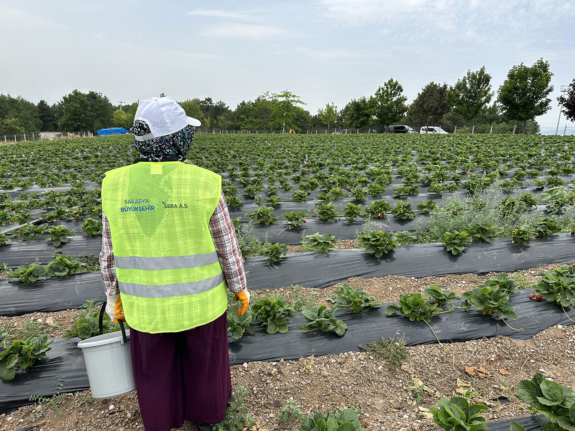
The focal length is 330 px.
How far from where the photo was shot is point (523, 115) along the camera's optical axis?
33.0 m

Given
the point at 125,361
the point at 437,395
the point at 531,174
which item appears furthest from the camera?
the point at 531,174

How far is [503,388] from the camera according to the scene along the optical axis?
2.58m

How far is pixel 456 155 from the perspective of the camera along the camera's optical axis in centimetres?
1398

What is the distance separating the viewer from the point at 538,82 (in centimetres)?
3172

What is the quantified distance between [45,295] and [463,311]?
4.60 metres

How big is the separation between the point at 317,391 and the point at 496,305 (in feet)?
6.09

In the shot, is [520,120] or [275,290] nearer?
[275,290]

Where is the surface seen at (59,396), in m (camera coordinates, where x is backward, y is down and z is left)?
(-2.47, 1.36, 1.71)

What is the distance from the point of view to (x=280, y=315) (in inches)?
122

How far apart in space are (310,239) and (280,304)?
64.3 inches

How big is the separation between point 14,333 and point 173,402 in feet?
8.31

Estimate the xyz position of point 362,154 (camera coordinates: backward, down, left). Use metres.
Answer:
(-16.67, -3.11, -3.82)

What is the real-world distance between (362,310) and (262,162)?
11145 mm

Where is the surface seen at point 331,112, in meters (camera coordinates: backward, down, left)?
(-63.44, -19.97, -8.54)

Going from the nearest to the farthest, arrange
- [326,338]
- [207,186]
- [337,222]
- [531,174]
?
[207,186], [326,338], [337,222], [531,174]

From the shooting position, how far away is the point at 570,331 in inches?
125

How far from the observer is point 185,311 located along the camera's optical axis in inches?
64.5

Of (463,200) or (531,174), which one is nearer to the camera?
(463,200)

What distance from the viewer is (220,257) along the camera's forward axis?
5.79 ft

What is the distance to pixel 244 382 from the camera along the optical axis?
8.78ft

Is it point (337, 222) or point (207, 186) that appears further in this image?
point (337, 222)

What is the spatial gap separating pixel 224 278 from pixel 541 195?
7294mm
